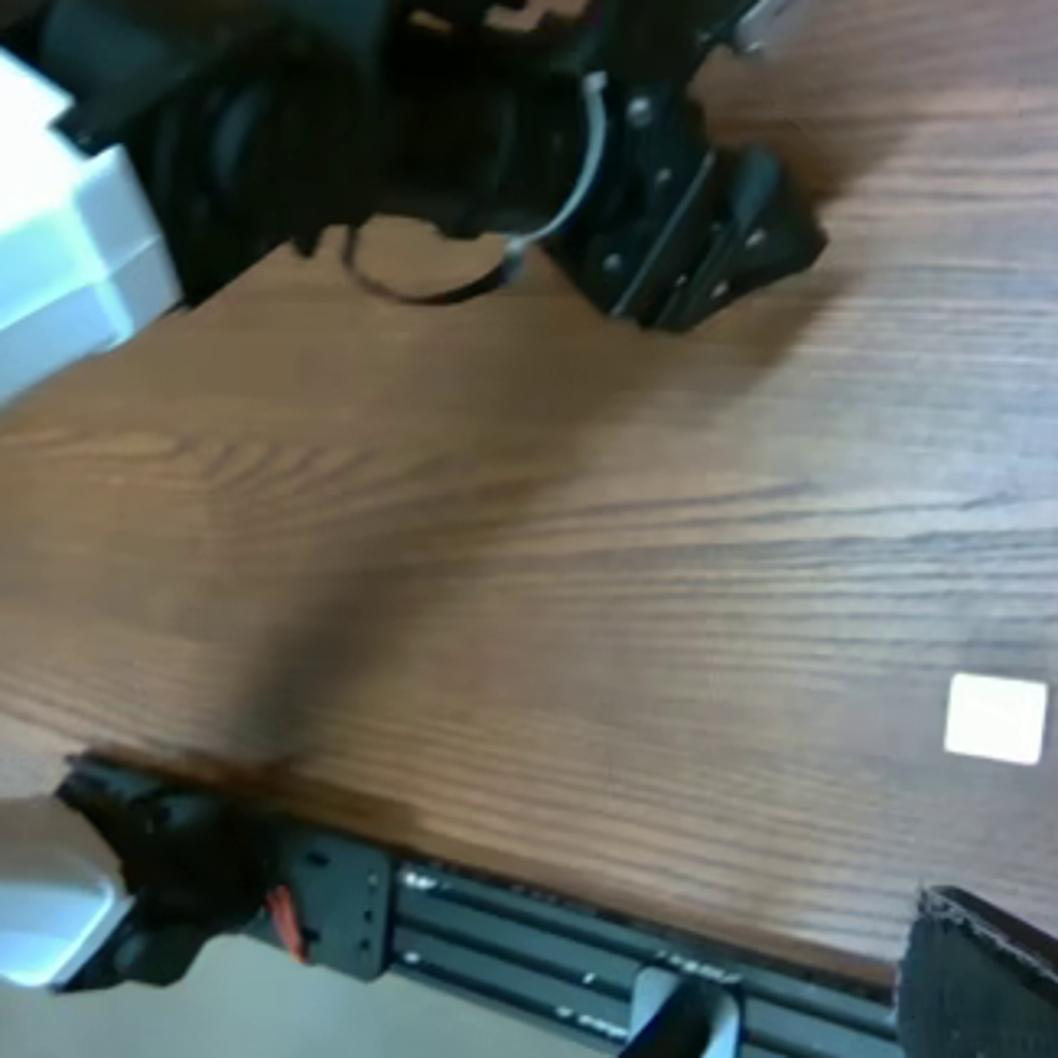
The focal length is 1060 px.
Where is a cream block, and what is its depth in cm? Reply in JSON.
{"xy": [997, 721], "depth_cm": 38.5}
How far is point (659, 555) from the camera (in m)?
0.487
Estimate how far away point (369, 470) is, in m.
0.574
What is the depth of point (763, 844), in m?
0.459
